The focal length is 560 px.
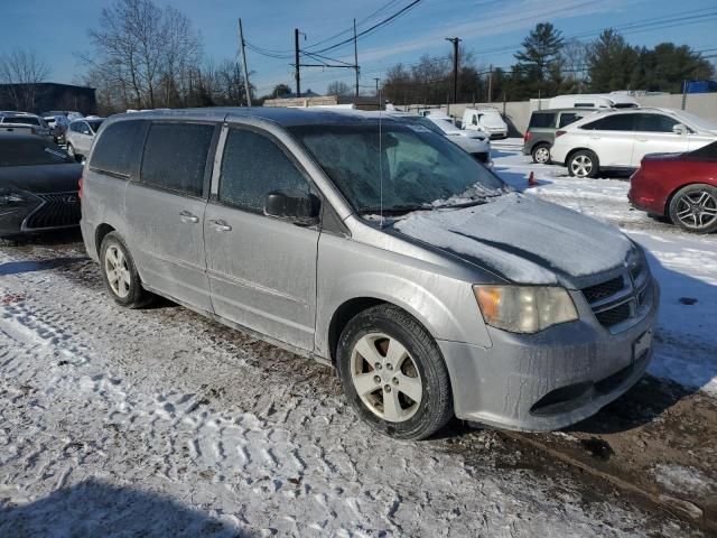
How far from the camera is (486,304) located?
2658 millimetres

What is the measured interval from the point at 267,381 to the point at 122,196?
228 centimetres

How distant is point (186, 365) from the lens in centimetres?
402

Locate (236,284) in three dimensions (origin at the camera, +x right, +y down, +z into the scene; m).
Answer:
(-0.83, 0.10, 3.80)

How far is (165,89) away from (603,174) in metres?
35.0

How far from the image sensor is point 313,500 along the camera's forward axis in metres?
2.61

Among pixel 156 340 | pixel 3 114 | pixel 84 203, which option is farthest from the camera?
pixel 3 114

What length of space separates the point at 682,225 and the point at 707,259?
5.56 ft

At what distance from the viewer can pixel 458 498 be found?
264 centimetres

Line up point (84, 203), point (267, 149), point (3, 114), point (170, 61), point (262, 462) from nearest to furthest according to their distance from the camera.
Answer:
point (262, 462) < point (267, 149) < point (84, 203) < point (3, 114) < point (170, 61)

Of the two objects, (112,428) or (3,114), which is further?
(3,114)

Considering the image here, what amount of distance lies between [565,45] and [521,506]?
235 feet

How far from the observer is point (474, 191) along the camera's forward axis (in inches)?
154

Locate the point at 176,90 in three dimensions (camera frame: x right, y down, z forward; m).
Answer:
(-13.62, -13.37, 41.84)

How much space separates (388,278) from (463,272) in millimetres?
411

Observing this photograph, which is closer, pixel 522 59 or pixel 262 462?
pixel 262 462

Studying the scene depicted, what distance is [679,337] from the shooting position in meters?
4.29

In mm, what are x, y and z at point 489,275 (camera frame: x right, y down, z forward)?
(627, 30, 2688)

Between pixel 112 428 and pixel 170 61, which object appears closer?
pixel 112 428

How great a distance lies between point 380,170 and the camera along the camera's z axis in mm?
3613

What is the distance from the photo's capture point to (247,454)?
2.95 meters

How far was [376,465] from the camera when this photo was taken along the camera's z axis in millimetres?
2877

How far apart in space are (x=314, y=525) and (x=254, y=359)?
71.1 inches
